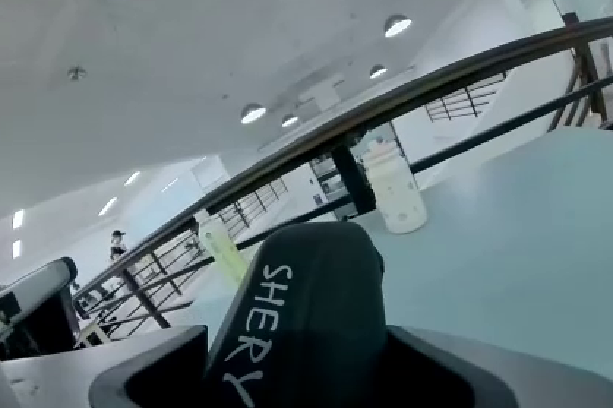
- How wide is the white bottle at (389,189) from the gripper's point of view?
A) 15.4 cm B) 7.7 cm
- B)
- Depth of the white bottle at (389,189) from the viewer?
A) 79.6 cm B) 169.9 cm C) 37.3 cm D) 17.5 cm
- C)
